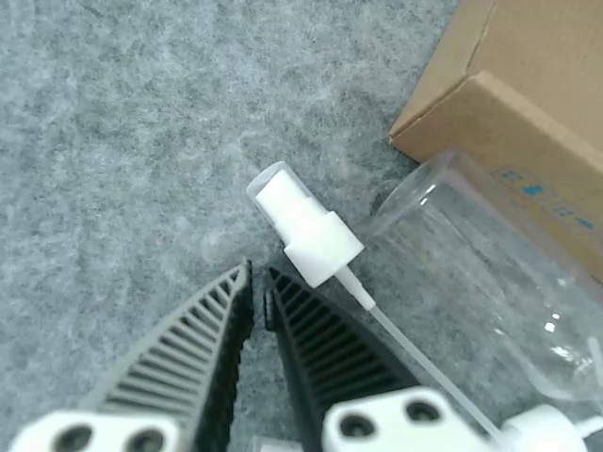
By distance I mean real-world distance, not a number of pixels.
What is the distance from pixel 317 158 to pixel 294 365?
8.3 cm

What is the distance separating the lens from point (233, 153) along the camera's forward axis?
0.149 meters

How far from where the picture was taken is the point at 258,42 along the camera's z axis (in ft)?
0.511

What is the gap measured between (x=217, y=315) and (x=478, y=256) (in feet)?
0.329

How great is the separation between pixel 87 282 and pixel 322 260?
7.5 centimetres

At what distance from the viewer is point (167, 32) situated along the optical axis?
151mm

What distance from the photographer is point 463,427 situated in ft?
0.230

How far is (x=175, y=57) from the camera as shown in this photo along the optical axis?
15.0cm

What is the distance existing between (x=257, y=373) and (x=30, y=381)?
0.069 meters

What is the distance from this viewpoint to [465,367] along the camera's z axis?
15.0 centimetres

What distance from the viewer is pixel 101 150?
14.2 centimetres

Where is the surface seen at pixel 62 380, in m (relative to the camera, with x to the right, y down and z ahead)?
(-0.072, 0.045, 0.129)

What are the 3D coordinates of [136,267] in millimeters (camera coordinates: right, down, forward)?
(-53, 12, 138)

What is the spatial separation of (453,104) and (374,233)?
52 mm

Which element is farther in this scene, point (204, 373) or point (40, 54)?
point (40, 54)

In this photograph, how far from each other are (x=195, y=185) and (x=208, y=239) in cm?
1.9

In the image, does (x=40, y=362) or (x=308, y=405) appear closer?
(x=308, y=405)

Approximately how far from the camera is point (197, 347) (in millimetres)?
93

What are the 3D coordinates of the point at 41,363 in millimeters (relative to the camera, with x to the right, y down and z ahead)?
(-79, 40, 130)

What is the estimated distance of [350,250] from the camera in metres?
0.129

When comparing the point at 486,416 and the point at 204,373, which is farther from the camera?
the point at 486,416
